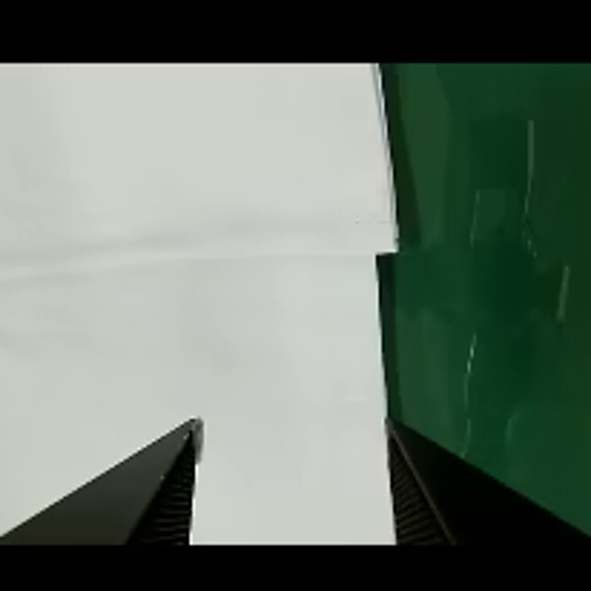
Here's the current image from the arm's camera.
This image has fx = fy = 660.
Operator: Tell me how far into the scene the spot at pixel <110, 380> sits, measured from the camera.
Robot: 13.1in
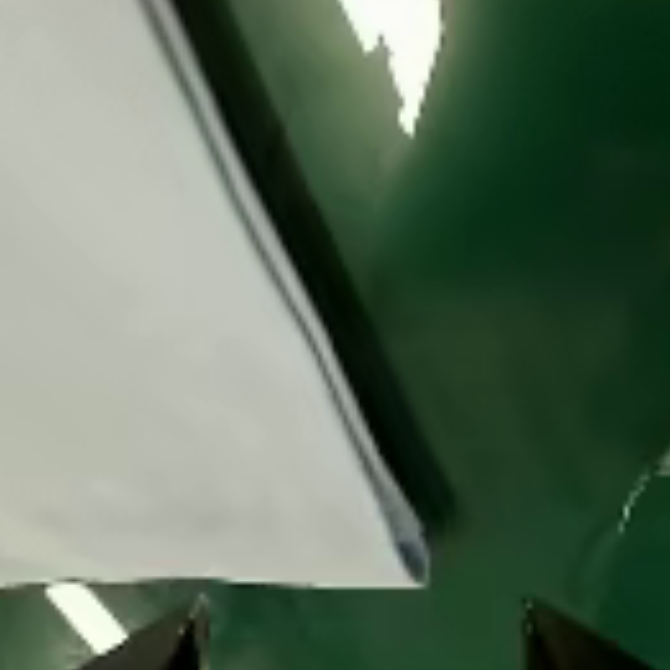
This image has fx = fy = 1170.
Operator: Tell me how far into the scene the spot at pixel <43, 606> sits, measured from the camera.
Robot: 11.3in
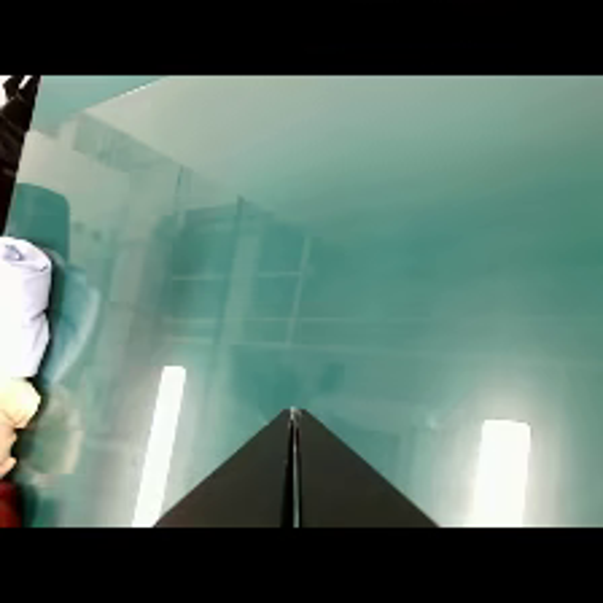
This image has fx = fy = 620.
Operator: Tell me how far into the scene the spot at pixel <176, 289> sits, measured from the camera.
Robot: 24.8in
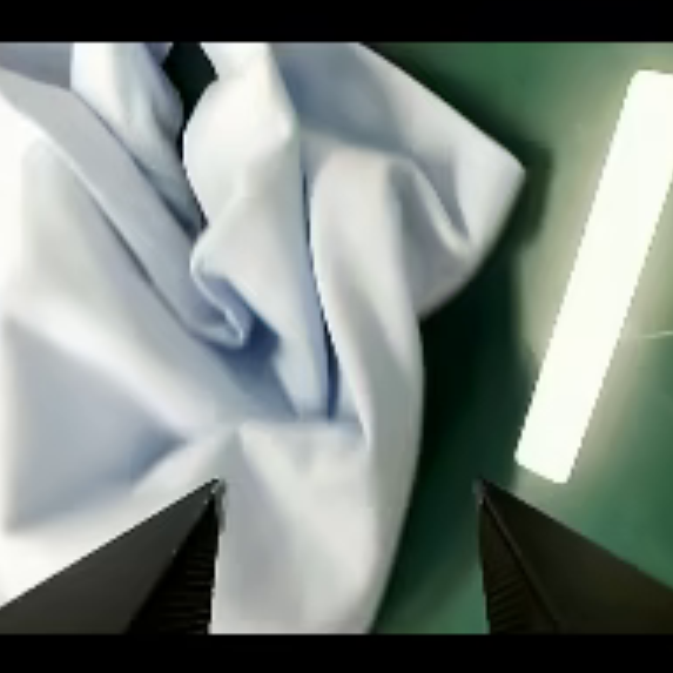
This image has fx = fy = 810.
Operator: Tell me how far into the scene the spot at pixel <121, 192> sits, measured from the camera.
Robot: 11.0in
